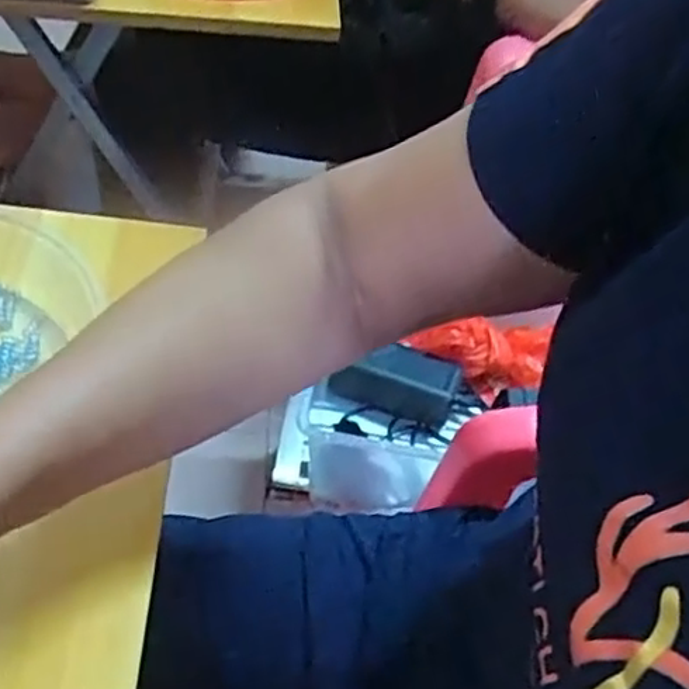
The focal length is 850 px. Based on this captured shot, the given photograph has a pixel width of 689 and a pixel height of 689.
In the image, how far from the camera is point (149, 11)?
807 millimetres

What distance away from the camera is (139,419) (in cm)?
32.8

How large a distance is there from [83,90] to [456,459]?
2.419 ft

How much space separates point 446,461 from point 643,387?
0.328 m

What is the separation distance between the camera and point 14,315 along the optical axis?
47.2 cm

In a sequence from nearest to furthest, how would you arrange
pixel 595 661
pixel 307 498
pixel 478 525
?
pixel 595 661 → pixel 478 525 → pixel 307 498

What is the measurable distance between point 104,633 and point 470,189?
0.250 m

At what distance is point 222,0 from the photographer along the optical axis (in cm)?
80.5

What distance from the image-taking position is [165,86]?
42.50 inches

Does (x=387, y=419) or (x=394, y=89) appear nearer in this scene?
(x=387, y=419)

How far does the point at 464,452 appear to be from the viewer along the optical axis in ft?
1.830

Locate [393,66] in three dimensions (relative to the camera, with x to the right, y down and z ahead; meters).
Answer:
(0.050, -0.301, 0.954)

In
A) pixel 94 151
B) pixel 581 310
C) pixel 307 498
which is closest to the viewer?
pixel 581 310

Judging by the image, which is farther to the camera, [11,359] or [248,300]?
[11,359]

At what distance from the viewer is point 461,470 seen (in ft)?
1.832

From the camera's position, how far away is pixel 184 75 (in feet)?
3.497

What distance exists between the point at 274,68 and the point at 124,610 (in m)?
0.789

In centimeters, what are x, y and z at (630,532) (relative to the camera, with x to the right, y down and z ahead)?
(7.9, 5.3, 24.2)

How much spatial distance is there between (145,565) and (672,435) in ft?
0.831

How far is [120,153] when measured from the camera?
46.89 inches

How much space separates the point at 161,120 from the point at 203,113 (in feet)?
0.190

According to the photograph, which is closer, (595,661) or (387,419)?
(595,661)

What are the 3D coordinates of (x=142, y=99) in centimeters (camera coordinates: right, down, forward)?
(-26.3, -31.6, 109.3)
